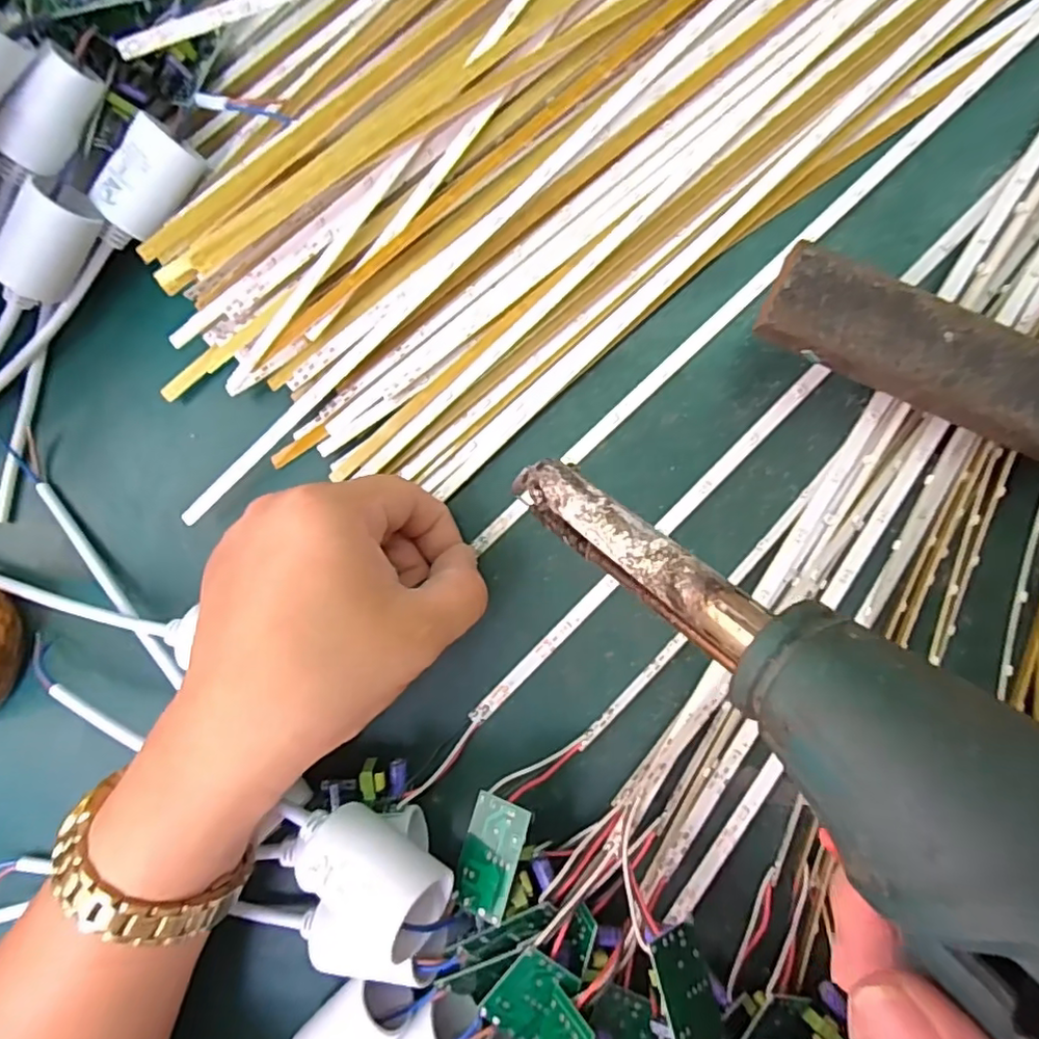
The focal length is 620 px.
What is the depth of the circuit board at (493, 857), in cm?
20.6
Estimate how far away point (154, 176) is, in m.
0.250
